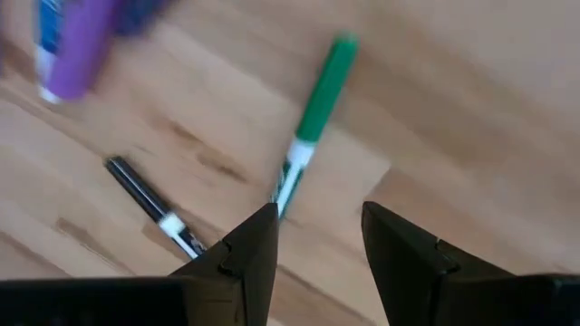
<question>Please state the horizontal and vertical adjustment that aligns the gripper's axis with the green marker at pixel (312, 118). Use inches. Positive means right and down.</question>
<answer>[-0.1, -1.1]</answer>
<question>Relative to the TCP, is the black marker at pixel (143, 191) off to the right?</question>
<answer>No</answer>
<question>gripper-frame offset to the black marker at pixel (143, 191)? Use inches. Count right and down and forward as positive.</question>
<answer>[-4.0, 0.9, 2.4]</answer>
